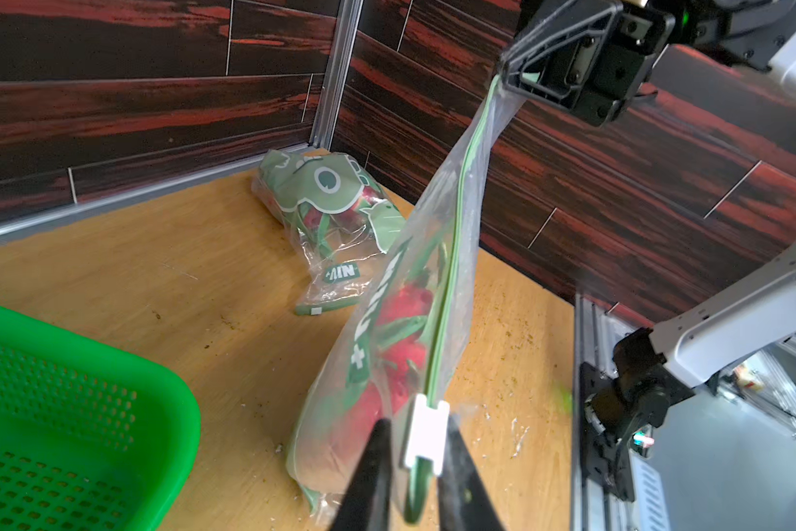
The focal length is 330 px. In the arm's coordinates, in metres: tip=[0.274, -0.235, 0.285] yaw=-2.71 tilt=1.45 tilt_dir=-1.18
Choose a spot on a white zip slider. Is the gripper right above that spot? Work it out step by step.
White zip slider: pixel (427, 425)
Where the gripper would land: (408, 431)
Error right in the picture ~ 0.001 m
Error up in the picture ~ -0.004 m
Picture right, in the arm's axes = (cos(yaw), sin(yaw)) = (cos(-2.71), sin(-2.71)) = (-0.908, -0.418)
Picture up, in the arm's axes = (-sin(yaw), cos(yaw)) = (0.418, -0.908)
Move = error right * picture right + error up * picture up = 0.001 * (-0.908, -0.418) + (-0.004) * (0.418, -0.908) = (-0.003, 0.003) m
Target = tip + move = (0.274, -0.235) + (-0.003, 0.003) = (0.271, -0.232) m
Distance to move = sqrt((-0.003)**2 + 0.003**2) = 0.004 m
Lined up (within 0.02 m)? 0.004 < 0.02, so yes
